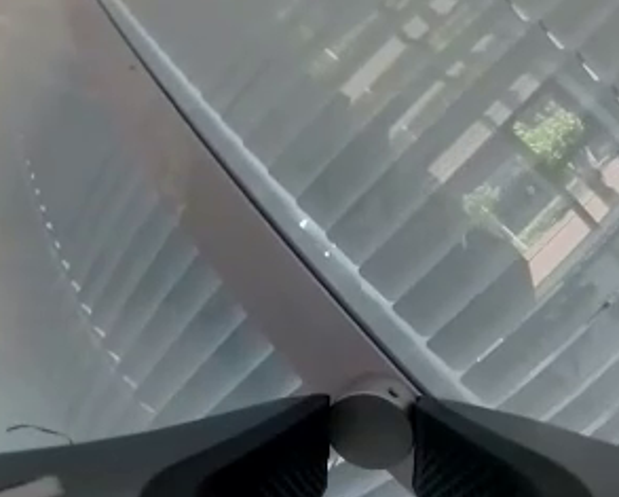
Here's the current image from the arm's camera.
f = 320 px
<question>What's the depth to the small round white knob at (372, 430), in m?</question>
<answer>0.094 meters</answer>
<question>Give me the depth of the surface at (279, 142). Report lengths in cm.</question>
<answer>12.6 centimeters</answer>
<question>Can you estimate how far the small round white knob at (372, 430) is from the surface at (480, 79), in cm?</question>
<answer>13.0 centimeters</answer>
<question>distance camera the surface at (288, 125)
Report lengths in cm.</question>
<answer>12.5 centimeters</answer>
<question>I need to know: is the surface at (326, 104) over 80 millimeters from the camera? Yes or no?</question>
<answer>yes</answer>
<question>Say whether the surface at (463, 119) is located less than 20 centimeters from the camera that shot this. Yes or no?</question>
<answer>yes</answer>
